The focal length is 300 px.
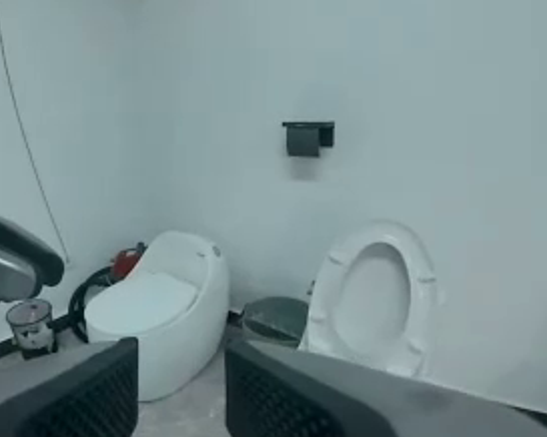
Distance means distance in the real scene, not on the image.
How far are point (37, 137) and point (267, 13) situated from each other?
1263mm

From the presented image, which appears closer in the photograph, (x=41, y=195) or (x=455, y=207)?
(x=455, y=207)

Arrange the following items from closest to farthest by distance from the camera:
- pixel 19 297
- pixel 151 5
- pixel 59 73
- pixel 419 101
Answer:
pixel 19 297 → pixel 419 101 → pixel 59 73 → pixel 151 5

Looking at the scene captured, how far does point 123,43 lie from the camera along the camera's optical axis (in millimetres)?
1473

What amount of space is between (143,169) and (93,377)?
1895 mm

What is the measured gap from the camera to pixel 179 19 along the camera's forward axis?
4.460 feet

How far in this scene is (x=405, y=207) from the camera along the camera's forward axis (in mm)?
1181

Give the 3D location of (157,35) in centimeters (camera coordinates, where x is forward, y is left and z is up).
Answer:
(145.0, 60.6, 104.7)

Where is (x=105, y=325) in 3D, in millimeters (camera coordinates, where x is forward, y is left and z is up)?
(952, 585, -404)

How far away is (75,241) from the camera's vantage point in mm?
1450

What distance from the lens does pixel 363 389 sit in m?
0.072

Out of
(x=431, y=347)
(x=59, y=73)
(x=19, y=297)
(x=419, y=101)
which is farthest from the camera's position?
(x=59, y=73)

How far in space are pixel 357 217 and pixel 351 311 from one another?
1.422ft

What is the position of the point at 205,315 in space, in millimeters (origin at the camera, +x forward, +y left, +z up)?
(1233, 271, -413)

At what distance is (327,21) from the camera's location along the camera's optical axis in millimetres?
1092

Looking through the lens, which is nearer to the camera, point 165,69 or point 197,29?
point 197,29

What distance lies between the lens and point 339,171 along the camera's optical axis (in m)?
1.256

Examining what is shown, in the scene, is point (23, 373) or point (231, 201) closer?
point (23, 373)

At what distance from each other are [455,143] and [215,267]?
103.5 cm

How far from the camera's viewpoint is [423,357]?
2.859 ft

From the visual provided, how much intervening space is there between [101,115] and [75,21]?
0.557 m

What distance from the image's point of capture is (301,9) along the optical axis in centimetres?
111.7

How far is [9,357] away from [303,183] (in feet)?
5.717
